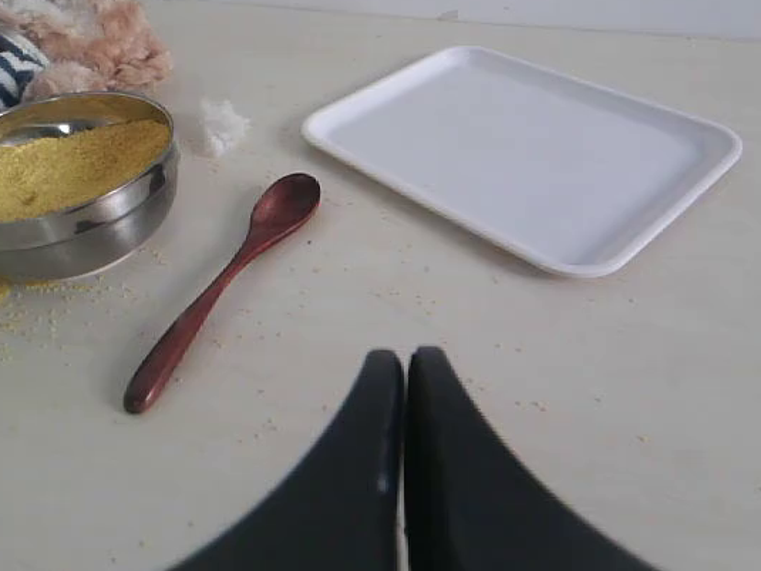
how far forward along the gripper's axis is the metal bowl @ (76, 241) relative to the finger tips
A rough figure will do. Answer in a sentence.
Along the tool axis, the metal bowl @ (76, 241) sits beyond the tool tip by 236 mm.
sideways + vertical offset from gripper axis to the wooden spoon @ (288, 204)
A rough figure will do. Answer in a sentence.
It's 73 mm to the left and 79 mm down in the gripper's frame.
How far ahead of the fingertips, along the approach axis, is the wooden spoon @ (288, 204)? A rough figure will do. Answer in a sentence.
The approach-axis offset between the TCP and the wooden spoon @ (288, 204) is 315 mm.
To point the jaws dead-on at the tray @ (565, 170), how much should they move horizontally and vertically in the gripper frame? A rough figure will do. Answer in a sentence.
It's 108 mm to the right and 65 mm down in the gripper's frame.
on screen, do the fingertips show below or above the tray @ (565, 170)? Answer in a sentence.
In the shot, the fingertips are below the tray @ (565, 170).
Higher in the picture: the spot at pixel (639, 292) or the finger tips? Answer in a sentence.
In the picture, the spot at pixel (639, 292) appears higher than the finger tips.
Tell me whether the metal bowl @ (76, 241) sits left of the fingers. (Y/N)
Y
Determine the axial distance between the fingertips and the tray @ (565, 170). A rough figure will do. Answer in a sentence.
Along the gripper's pointing direction, the tray @ (565, 170) lies ahead of the fingertips by 341 mm.
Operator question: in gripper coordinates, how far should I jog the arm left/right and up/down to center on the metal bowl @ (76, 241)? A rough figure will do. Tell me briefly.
It's 168 mm to the left and 70 mm down.
